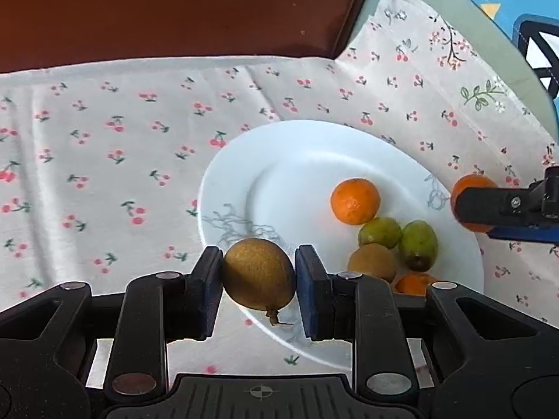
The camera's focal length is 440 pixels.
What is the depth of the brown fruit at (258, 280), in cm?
14.7
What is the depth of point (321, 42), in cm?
44.1
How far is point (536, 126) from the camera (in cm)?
29.6
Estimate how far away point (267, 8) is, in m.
0.381
